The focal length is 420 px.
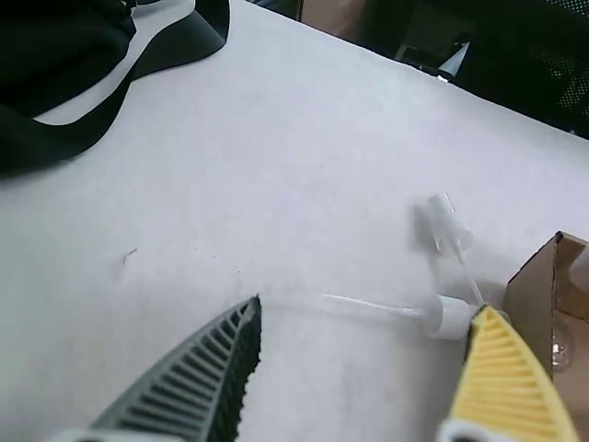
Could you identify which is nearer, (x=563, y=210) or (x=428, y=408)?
(x=428, y=408)

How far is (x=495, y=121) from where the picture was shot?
0.299 meters

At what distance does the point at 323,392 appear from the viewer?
17.2cm

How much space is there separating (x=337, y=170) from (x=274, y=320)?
100 millimetres

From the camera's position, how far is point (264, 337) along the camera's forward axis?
0.179m

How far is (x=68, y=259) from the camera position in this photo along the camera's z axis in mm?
181

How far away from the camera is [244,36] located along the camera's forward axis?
29.6 cm

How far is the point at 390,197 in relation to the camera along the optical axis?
0.239 metres

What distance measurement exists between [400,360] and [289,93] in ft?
0.574

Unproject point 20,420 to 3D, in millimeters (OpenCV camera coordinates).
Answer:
(-93, 71, 145)

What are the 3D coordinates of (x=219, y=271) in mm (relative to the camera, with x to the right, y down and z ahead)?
(-31, 25, 192)

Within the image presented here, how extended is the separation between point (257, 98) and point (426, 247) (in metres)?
0.136

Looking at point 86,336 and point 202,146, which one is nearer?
point 86,336

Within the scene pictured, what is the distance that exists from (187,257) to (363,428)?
104 mm

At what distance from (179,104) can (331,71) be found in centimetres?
11.1

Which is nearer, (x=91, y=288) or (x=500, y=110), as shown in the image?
(x=91, y=288)

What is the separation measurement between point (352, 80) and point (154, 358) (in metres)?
0.221

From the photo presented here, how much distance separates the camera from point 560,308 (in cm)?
20.7

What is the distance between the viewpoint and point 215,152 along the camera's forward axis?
232mm

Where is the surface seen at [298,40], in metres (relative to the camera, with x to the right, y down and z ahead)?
(0.009, -0.130, 0.307)

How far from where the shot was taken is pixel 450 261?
0.727ft
